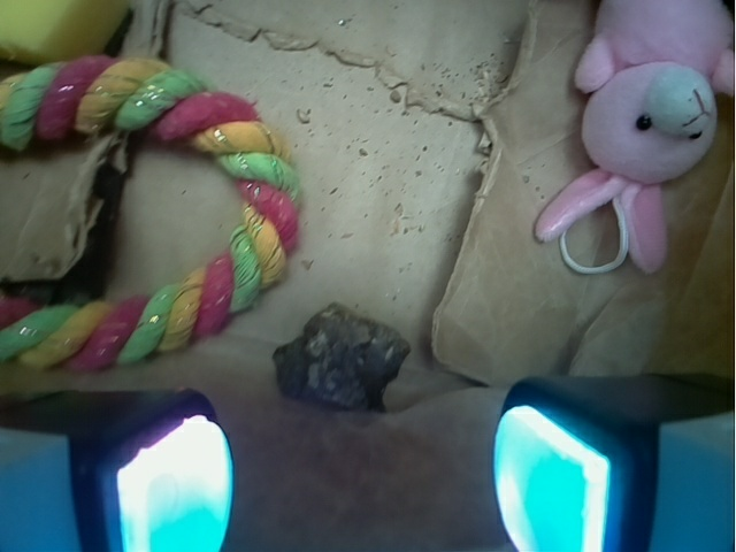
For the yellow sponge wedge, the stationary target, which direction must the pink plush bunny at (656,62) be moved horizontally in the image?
left

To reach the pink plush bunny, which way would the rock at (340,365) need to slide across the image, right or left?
right

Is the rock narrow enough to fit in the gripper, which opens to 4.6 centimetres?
Yep.

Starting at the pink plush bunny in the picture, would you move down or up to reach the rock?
down

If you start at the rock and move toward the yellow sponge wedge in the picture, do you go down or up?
up

